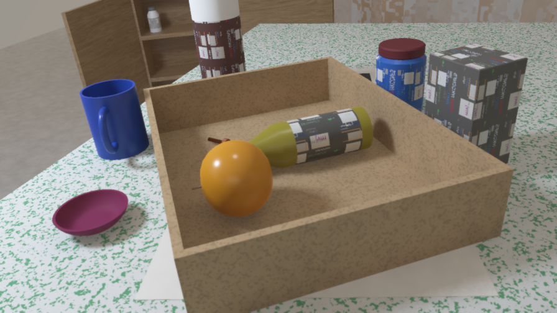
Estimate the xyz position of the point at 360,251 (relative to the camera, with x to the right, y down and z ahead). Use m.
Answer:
(0.070, 0.081, 0.386)

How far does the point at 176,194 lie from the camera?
1.774 feet

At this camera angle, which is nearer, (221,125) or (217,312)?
(217,312)

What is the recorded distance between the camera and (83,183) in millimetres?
588

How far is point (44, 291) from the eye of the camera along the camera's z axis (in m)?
0.419

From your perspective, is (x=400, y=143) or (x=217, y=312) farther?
(x=400, y=143)

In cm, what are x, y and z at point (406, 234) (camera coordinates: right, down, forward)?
(11.2, 6.8, 39.5)

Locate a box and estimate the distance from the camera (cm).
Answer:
(477, 95), 47.8 cm

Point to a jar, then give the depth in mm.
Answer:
(402, 69), 639 mm

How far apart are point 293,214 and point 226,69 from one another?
0.327 metres

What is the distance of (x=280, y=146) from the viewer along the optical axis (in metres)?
0.542

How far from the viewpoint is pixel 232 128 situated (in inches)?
27.36

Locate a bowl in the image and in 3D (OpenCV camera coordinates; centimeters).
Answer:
(91, 212), at (-21.5, 6.5, 52.0)

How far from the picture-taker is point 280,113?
731 mm

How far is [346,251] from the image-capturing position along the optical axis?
1.251 ft

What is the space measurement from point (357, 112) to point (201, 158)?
0.713ft

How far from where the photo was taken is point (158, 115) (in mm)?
684

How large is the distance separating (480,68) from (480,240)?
0.178 m

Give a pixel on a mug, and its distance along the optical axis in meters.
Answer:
(116, 118), 0.612 meters

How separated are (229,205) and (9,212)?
0.288 m

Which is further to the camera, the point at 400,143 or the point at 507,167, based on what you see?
the point at 400,143
